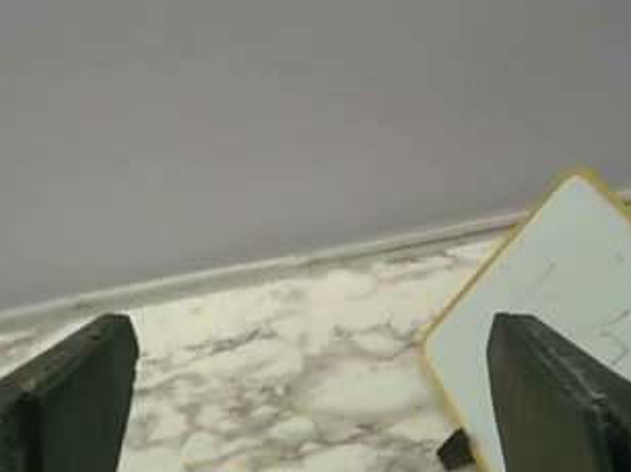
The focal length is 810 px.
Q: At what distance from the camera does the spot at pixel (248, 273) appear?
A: ~894 millimetres.
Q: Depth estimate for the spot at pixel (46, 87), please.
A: ~769 millimetres.
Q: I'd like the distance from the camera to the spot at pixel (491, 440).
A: ~605 millimetres.
